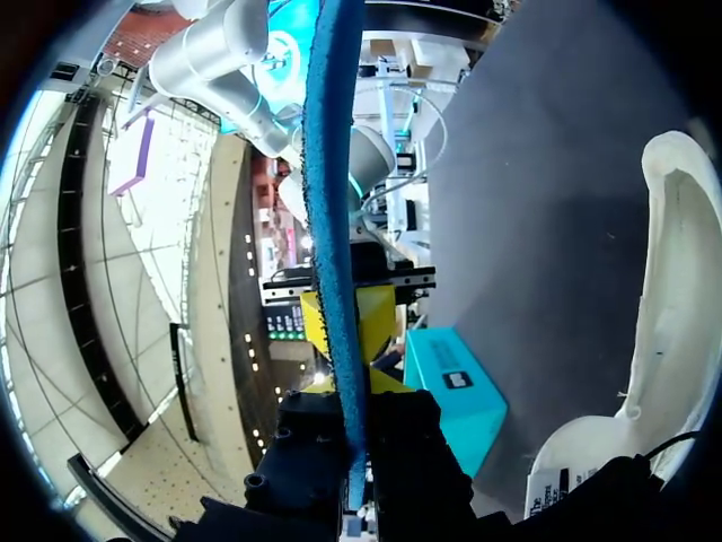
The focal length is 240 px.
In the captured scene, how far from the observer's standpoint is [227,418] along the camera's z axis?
4.74 metres

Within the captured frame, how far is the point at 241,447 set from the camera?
466.3 centimetres

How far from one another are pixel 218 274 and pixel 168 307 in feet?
5.35

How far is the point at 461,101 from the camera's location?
1.352 ft

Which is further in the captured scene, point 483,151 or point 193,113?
point 193,113

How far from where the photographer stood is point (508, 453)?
10.61 inches

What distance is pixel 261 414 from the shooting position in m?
6.15

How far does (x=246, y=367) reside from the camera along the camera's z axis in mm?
5918

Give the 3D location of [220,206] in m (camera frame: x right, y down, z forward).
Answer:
(-3.601, -1.840, 5.284)

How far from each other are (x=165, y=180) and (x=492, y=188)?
5.91 metres

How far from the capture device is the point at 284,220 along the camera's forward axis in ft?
21.03

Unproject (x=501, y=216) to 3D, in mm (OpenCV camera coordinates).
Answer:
(253, -107, 360)

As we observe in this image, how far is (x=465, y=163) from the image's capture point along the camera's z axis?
0.48m

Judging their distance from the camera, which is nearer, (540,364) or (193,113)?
(540,364)

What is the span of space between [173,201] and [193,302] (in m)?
2.55

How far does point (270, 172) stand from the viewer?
6041mm

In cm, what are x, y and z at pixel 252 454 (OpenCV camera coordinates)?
(-306.5, 510.1, 494.0)

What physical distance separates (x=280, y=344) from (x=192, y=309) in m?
3.05

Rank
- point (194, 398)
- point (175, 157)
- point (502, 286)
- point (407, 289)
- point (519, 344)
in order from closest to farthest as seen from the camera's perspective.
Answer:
point (407, 289)
point (519, 344)
point (502, 286)
point (175, 157)
point (194, 398)

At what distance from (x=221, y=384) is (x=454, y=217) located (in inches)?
252.10

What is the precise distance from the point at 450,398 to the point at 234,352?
6.55 m

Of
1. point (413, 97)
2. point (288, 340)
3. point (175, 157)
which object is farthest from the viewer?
point (288, 340)

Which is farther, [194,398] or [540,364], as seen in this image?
[194,398]
